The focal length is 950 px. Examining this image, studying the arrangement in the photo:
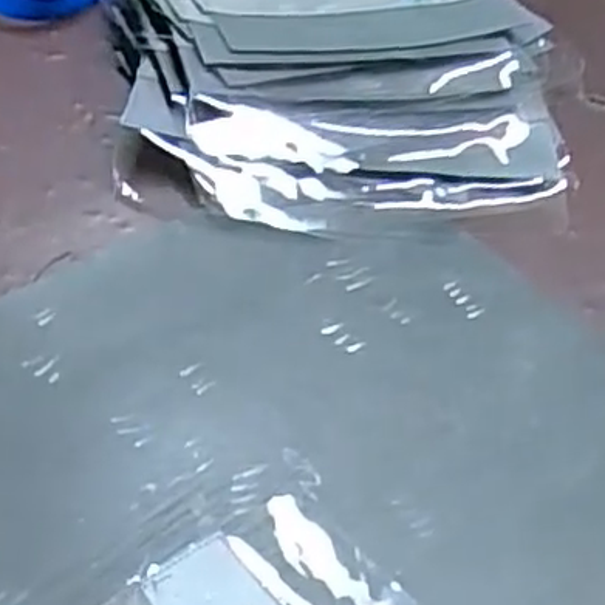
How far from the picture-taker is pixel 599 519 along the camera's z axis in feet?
1.51

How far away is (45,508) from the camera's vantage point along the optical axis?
430 mm

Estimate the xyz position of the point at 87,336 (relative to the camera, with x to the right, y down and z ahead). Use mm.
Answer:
(-116, 18, 505)

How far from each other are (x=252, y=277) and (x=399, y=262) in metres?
0.09

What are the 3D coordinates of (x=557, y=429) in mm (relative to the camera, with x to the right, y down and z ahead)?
(128, 65, 491)

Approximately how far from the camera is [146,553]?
1.385ft

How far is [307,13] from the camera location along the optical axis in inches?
26.22

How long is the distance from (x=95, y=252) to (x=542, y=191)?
28.2 cm

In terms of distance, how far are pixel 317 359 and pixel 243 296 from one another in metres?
0.06

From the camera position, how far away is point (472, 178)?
61.6 cm

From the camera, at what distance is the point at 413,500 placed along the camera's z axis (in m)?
0.45

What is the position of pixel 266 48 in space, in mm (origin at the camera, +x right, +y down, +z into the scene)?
(-24, -163, 620)

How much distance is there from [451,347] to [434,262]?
0.205 feet

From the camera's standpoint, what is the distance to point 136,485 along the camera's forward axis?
0.44 m

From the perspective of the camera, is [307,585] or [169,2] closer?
[307,585]

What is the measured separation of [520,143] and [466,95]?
49 millimetres

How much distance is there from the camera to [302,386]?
49.8cm

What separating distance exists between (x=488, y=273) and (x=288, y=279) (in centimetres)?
11.7

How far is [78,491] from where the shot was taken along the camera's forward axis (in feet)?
1.44
